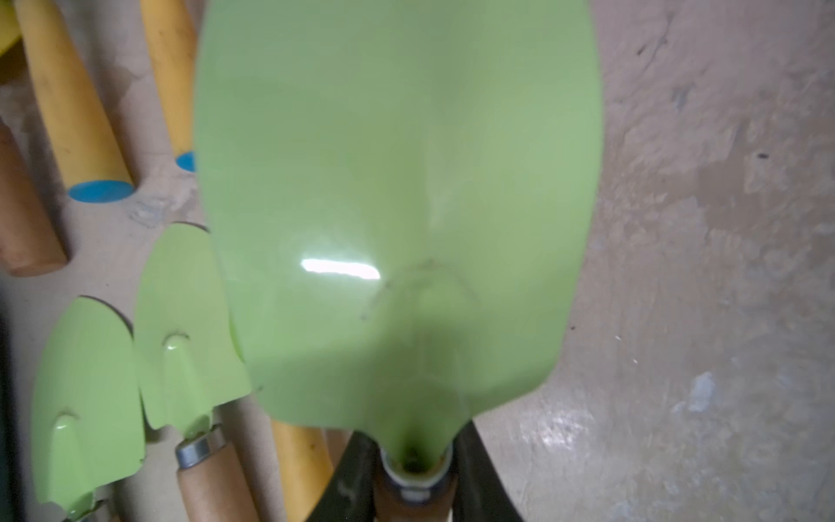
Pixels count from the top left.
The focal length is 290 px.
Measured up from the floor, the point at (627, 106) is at 0 cm.
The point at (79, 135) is 2 cm above the floor.
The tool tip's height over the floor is 5 cm.
